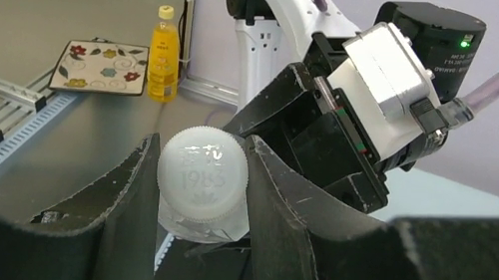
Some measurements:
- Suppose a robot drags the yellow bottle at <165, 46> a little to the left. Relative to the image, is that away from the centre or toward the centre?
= away from the centre
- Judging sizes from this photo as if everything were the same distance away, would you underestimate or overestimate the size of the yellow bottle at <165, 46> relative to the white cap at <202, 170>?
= underestimate
